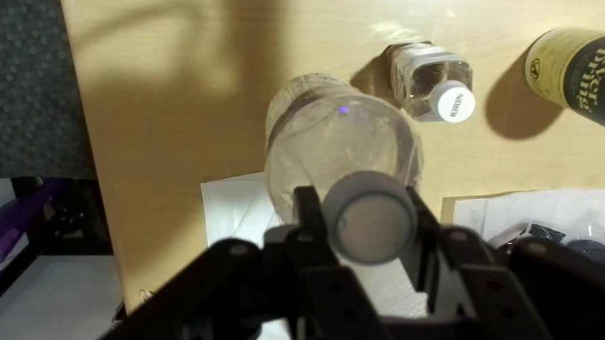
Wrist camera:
### Tell me the distance from the camera to the spot at (101, 71). (in cm) Number only.
58.9

### What depth does the camera see the spot at (439, 251) at? (in cm) Number only.
12.7

### From where the camera is, is the spot at (238, 163) the more distant one compared to the spot at (313, 140)? Yes or no?
Yes

### whether the spot at (241, 299) is farther from the viewer than the spot at (395, 8)
Yes or no?
No

